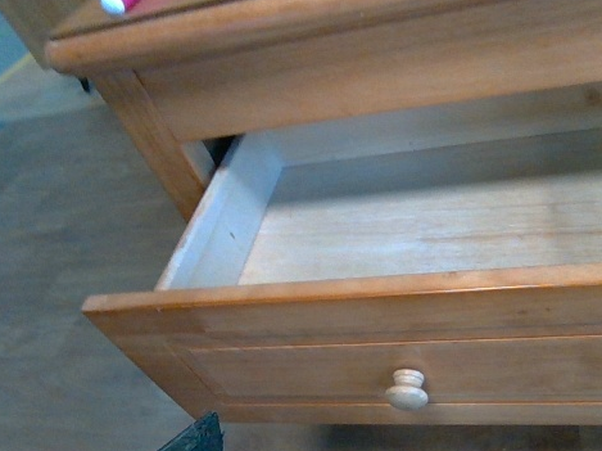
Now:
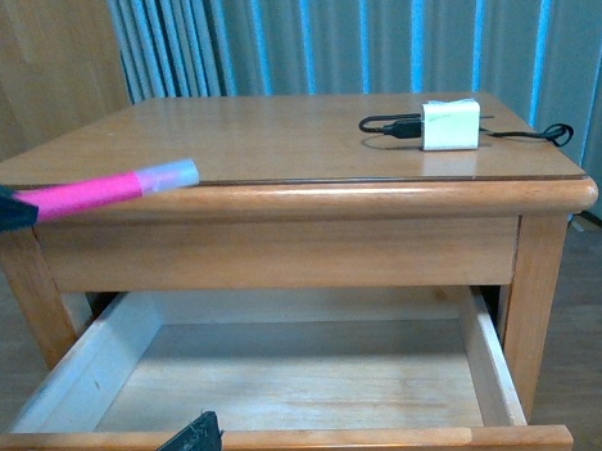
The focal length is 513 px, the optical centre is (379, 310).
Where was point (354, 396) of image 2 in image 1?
[496, 227]
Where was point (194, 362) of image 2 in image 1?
[321, 204]
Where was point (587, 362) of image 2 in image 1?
out of view
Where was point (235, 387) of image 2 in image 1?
[366, 226]
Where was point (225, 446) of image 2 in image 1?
[370, 294]
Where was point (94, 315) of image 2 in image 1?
[216, 164]
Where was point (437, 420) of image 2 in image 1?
[595, 249]
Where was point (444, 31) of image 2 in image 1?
out of view
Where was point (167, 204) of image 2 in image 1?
[267, 19]
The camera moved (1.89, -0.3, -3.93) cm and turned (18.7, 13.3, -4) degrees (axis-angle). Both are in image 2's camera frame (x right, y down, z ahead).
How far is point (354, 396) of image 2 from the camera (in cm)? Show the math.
Same point in image 1: (496, 227)
Lens distortion: small
Corrected for the turn = (496, 227) rotated by (-18.7, -13.3, 4) degrees = (374, 401)
Disparity in x = 374 - 354 = 20 px
Pixels from centre = 374 - 379 = -5 px
Depth = (focal length * move right - pixels from centre * move ahead) / disparity = (513 * 1.89 - (-5) * (-3.93)) / 20 = (969.57 - 19.65) / 20 = 949.92 / 20 = 47.5 cm
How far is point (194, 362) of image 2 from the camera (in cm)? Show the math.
Same point in image 1: (321, 204)
Lens distortion: small
Corrected for the turn = (321, 204) rotated by (-18.7, -13.3, 4) degrees = (198, 364)
Disparity in x = 198 - 194 = 4 px, too small to triangulate
Depth by eye ~ 51.6 cm
